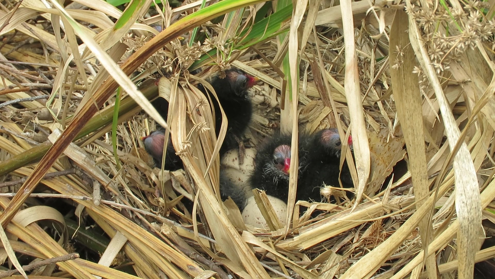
Say how far the green leaf at <253, 35> is from the white egg at <257, 215>. A rough figure will do. Write numbers in words.
Six inches.

What distance separates the white egg at <257, 215> from the camera? A rough figure will do. Write numbers in words.
Nineteen inches.

